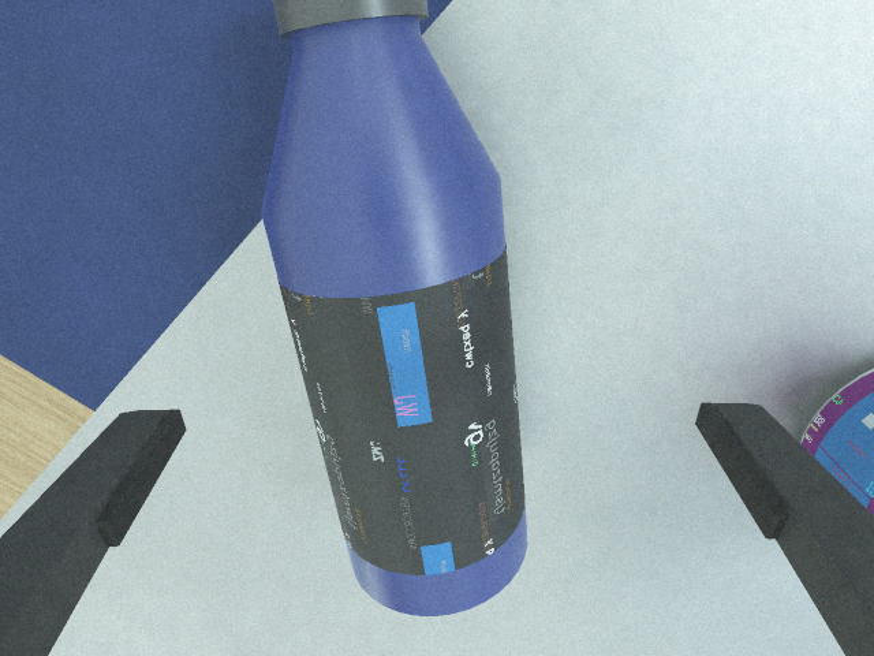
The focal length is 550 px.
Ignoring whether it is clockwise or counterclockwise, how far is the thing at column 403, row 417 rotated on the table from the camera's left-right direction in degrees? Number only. 83
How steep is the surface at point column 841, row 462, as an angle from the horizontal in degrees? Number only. 90
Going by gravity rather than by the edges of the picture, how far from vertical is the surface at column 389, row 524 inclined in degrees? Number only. 75
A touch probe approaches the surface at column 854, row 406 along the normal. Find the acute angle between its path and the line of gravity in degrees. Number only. 90
